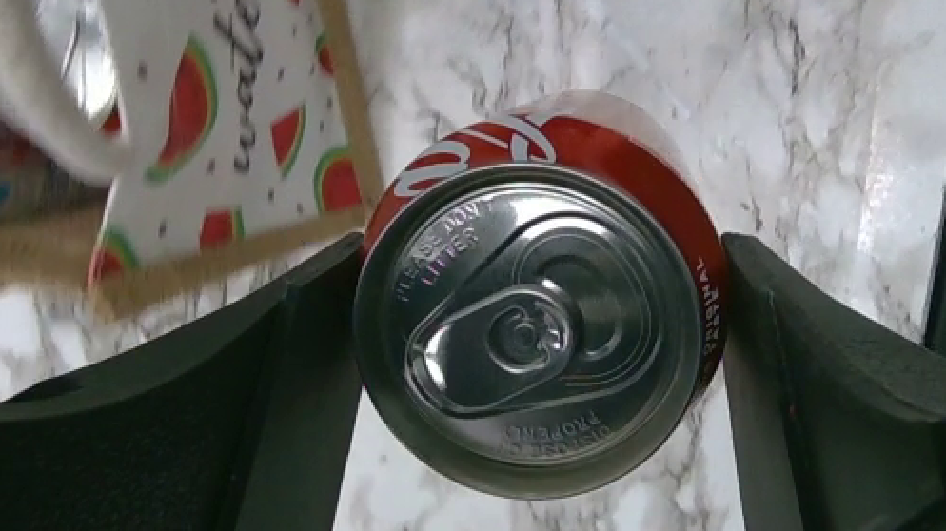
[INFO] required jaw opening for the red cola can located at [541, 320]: 2.4 inches
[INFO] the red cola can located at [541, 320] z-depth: 4.4 inches
